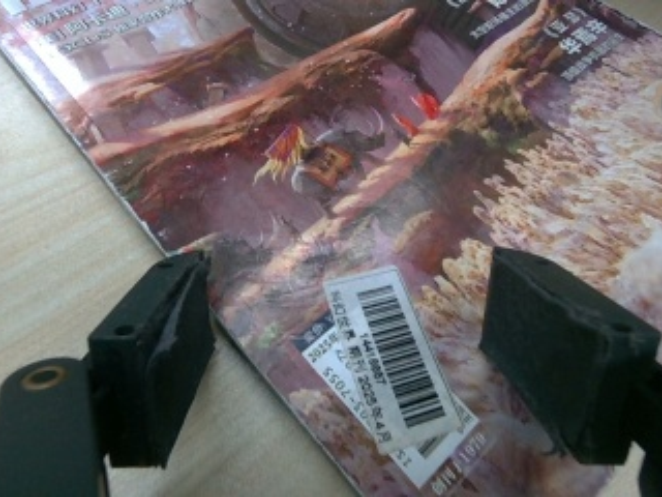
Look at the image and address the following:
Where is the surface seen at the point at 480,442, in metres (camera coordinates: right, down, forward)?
(0.034, 0.044, 0.103)

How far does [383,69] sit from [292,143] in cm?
4.7

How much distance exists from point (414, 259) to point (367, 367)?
0.033 m

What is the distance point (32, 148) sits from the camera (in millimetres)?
128

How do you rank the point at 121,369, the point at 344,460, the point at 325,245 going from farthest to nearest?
the point at 325,245 > the point at 344,460 > the point at 121,369

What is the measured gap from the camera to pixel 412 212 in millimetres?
130

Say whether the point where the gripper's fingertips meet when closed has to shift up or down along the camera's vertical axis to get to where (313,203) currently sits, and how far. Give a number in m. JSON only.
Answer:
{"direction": "up", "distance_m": 0.019}

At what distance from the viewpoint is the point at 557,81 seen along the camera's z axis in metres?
0.164

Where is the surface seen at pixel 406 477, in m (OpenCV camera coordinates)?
(0.016, 0.049, 0.097)

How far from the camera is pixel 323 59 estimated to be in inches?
6.08

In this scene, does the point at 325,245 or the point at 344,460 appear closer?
the point at 344,460

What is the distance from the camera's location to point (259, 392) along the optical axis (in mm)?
102

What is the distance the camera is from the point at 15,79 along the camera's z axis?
5.52 inches

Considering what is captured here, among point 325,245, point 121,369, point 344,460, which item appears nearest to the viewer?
point 121,369

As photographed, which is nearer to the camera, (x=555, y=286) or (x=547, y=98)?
(x=555, y=286)

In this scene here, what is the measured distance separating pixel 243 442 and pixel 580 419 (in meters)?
0.065

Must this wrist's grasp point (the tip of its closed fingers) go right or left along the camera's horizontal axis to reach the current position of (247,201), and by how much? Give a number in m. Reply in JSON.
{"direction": "left", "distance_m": 0.029}

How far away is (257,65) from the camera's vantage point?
0.492 feet

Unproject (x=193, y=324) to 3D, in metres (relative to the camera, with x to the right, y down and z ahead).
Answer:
(-0.025, 0.014, 0.081)

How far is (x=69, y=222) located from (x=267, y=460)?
80mm

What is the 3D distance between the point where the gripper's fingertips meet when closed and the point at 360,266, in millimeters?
8

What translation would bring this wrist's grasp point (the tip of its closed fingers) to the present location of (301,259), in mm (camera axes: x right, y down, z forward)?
(-14, -3, 7)

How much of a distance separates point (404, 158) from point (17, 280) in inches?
4.39

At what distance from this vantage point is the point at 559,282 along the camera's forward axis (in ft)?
0.259

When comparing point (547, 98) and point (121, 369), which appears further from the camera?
point (547, 98)

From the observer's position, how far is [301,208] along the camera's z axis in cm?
12.7

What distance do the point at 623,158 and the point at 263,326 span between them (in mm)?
129
